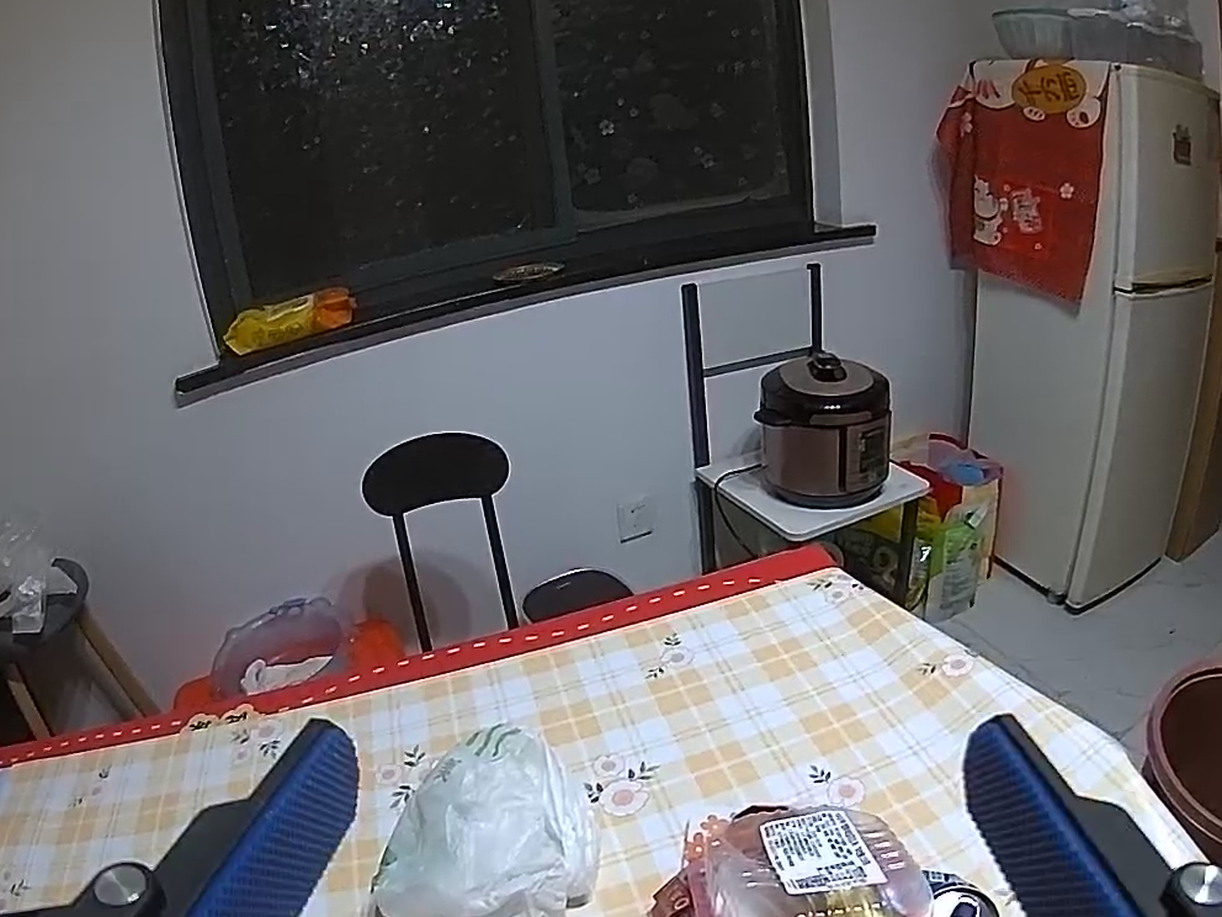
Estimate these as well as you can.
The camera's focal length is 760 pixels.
**For my lab report, what is the width of the brown pressure cooker?
A. 0.39m B. 0.26m**
B

**Give me the direct distance from the red cloth at (x=1021, y=123) to the white fridge at (x=1083, y=402).
A. 0.68m B. 0.40m**
A

**Which one is deeper in the image, the white fridge or the white plastic bag at (x=488, y=858)?
A. the white plastic bag B. the white fridge**
B

**From this vantage point, how far off is the brown pressure cooker?
A. 0.91m B. 0.57m C. 1.45m**
C

**Quick one: depth of the red cloth at (x=1021, y=123)?
A. 1.47m B. 2.88m**
A

